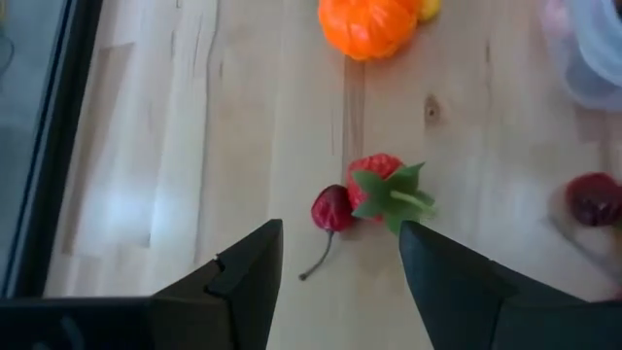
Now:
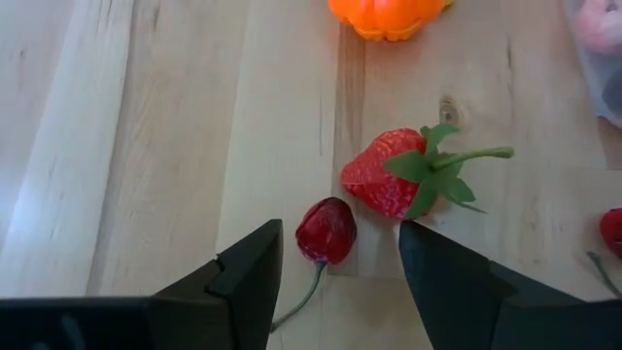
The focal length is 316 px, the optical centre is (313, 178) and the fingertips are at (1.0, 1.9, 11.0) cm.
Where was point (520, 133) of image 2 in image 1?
[495, 119]
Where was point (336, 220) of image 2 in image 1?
[336, 200]
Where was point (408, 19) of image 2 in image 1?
[382, 44]
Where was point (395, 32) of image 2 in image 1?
[377, 54]
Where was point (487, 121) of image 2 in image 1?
[466, 112]
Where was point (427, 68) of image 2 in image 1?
[414, 75]
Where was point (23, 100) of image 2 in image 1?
[152, 139]
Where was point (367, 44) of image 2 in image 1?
[366, 63]
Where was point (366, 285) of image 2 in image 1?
[369, 247]
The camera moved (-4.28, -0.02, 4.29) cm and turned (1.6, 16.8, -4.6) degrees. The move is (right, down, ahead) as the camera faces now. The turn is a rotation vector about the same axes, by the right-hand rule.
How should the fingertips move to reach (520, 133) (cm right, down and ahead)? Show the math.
In image 1: (495, 119)
Lens distortion: small
Without the rotation = (495, 119) rotated by (-1.6, -16.8, 4.6) degrees = (390, 144)
Parallax in x = 390 - 520 = -130 px
Pixels from centre = 390 - 313 = 77 px
Depth = (focal length * move right - pixels from centre * move ahead) / parallax = (316 * (-4.28) - 77 * 4.29) / (-130) = (-1352.48 - 330.33) / (-130) = -1682.81 / (-130) = 12.9 cm
Right of the camera: about 8.6 cm
Down from the camera: about -1.8 cm
From the fingertips = (right, down, depth) - fingertips = (8.6, -1.8, 12.9) - (1.0, 1.9, 11.0) = (7.6, -3.7, 1.9) cm
Between the fingers? no
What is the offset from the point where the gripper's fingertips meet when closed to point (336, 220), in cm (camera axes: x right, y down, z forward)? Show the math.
In image 1: (336, 200)
Lens distortion: small
Without the rotation = (336, 200) rotated by (-1.6, -16.8, 4.6) degrees = (240, 208)
Parallax in x = 240 - 336 = -96 px
Pixels from centre = 240 - 313 = -73 px
Depth = (focal length * move right - pixels from centre * move ahead) / parallax = (316 * (-4.28) - (-73) * 4.29) / (-96) = (-1352.48 - (-313.17)) / (-96) = -1039.31 / (-96) = 10.8 cm
Right of the camera = (x - centre x) * depth / focal length = (336 - 313) * 10.8 / 316 = 0.8 cm
Down from the camera = (y - centre y) * depth / focal length = (220 - 178) * 10.8 / 316 = 1.4 cm
From the fingertips = (right, down, depth) - fingertips = (0.8, 1.4, 10.8) - (1.0, 1.9, 11.0) = (-0.2, -0.5, -0.2) cm
Between the fingers? yes
